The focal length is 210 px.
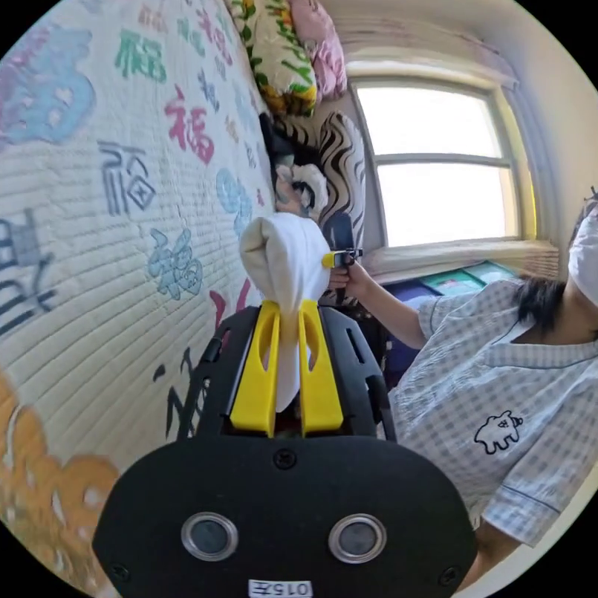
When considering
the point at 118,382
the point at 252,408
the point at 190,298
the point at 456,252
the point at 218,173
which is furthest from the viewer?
the point at 456,252

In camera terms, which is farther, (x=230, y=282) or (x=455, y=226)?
(x=455, y=226)

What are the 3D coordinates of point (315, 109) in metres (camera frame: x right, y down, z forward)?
(0.099, -1.034, 0.854)

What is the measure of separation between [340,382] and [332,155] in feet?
3.08

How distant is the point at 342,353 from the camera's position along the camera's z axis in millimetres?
85

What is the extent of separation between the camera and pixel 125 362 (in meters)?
0.11

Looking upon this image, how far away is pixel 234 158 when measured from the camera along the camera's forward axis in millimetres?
322

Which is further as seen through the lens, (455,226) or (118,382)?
(455,226)

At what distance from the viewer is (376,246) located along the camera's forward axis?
1.27 metres

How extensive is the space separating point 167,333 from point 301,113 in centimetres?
120.8

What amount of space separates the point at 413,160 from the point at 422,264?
2.645ft

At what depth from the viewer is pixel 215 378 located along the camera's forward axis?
0.07m

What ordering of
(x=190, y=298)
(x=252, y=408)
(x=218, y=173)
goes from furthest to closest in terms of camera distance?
(x=218, y=173) → (x=190, y=298) → (x=252, y=408)

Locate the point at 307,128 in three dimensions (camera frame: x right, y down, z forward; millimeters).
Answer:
(51, -840, 827)

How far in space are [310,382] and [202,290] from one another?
0.18m

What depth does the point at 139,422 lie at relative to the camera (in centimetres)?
10.9

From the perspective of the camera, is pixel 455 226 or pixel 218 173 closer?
pixel 218 173

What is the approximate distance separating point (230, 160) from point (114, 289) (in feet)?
1.02

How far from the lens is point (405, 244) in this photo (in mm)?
1379

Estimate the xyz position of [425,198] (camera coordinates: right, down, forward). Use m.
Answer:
(0.946, -0.739, 1.282)

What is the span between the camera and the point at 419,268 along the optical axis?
109.9cm

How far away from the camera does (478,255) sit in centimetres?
101.4

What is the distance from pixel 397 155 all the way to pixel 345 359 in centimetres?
165.1
